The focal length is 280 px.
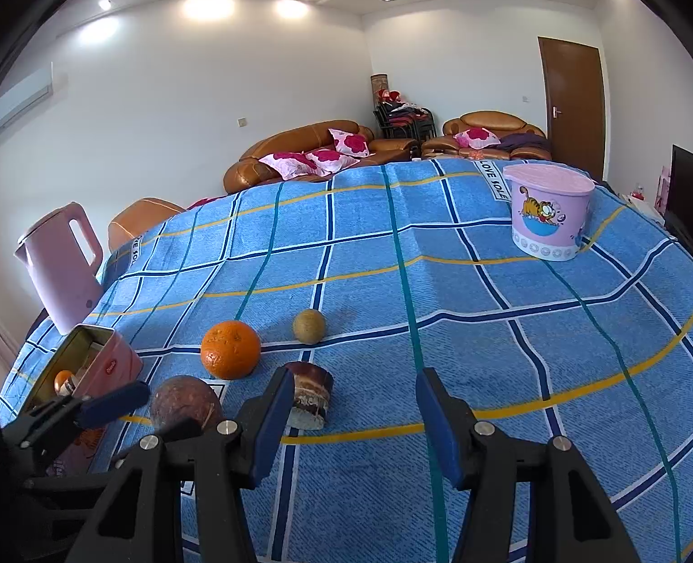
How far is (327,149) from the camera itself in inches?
100.24

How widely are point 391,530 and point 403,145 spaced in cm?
338.8

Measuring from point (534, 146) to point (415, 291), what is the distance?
3386 mm

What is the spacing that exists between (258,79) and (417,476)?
3.225 m

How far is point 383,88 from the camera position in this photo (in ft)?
11.479

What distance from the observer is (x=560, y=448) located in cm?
5.2

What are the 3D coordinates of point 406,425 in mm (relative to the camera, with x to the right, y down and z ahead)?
(32, 76, 132)

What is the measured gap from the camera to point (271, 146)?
2.356 m

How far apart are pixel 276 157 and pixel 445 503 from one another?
244.3 cm

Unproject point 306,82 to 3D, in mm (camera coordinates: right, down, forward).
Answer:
(-485, -2403, 2689)

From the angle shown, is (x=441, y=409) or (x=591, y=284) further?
(x=591, y=284)

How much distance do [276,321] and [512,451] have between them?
20.6 cm

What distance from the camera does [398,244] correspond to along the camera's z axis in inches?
11.47

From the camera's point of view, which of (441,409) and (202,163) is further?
(202,163)

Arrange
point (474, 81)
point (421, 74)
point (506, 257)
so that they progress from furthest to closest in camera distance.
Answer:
point (421, 74), point (474, 81), point (506, 257)

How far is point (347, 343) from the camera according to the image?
0.194 m

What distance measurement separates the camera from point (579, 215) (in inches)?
7.56

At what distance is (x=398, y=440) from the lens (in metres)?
0.126

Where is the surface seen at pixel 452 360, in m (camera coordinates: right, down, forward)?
(0.064, 0.047, 0.155)

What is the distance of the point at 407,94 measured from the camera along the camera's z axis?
134.13 inches

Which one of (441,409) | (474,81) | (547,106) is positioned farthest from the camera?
(474,81)

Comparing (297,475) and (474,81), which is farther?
(474,81)

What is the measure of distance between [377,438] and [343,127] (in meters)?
3.432
